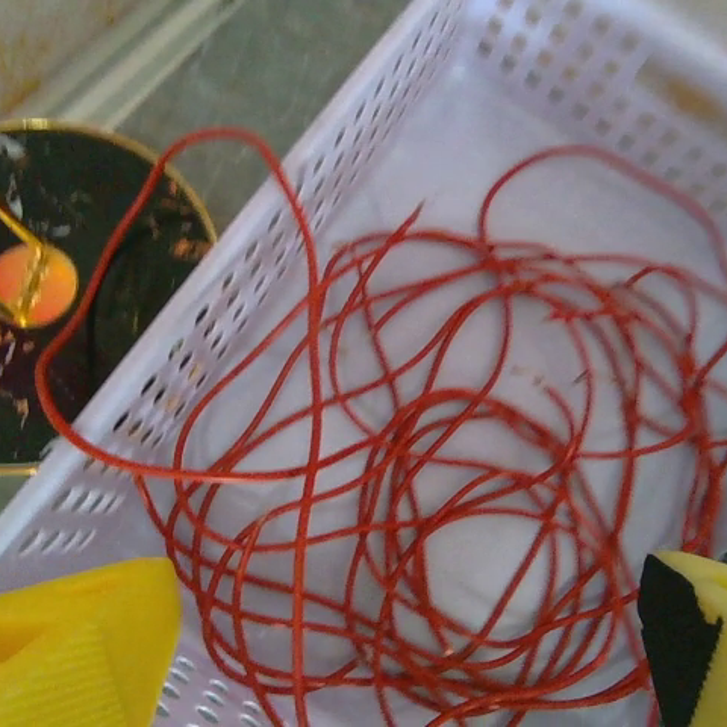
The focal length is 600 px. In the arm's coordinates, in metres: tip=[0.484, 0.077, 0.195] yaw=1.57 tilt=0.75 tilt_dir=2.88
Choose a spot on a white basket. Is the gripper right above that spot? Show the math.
White basket: pixel (473, 84)
Where the gripper would land: (317, 551)
Error right in the picture: about 0.076 m
Error up in the picture: about 0.240 m
Picture right, in the arm's axes = (cos(yaw), sin(yaw)) = (cos(1.57), sin(1.57)) = (0.001, 1.000)
Picture up, in the arm's axes = (-sin(yaw), cos(yaw)) = (-1.000, 0.001)
Move = error right * picture right + error up * picture up = 0.076 * (0.001, 1.000) + 0.240 * (-1.000, 0.001) = (-0.240, 0.076) m
Goal = tip + move = (0.484, 0.077) + (-0.240, 0.076) = (0.244, 0.153) m
Length of the move = sqrt((-0.240)^2 + 0.076^2) = 0.252 m
Lined up (within 0.02 m)? 0.252 >= 0.02, so no
